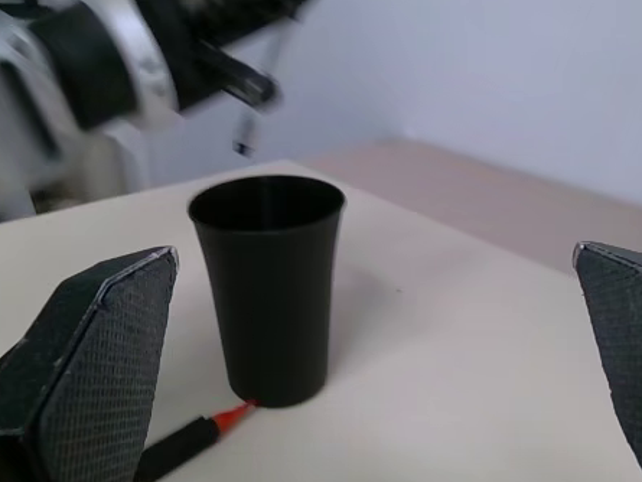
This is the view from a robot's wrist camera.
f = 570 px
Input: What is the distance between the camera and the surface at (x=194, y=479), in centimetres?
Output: Approximately 28.1 cm.
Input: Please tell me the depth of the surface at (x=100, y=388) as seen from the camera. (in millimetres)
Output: I'd say 69 mm.
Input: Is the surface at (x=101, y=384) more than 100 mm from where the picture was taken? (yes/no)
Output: No
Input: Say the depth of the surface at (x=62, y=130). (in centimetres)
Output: The camera is 20.7 cm from the surface at (x=62, y=130).
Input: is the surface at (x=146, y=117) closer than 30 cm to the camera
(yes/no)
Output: Yes
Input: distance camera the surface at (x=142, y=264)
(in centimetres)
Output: About 8.6 cm from the camera.
